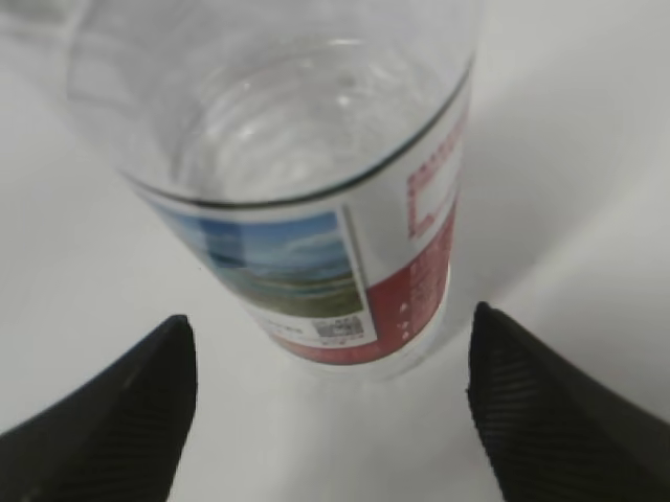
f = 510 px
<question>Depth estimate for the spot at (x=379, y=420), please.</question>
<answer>It's roughly 0.165 m from the lens.</answer>
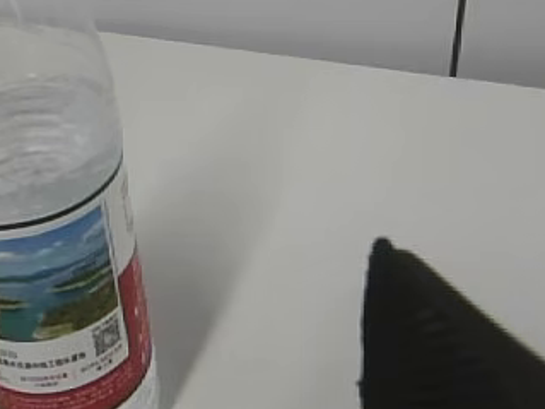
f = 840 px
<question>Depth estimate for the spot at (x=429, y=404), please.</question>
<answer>It's roughly 0.101 m from the lens.</answer>
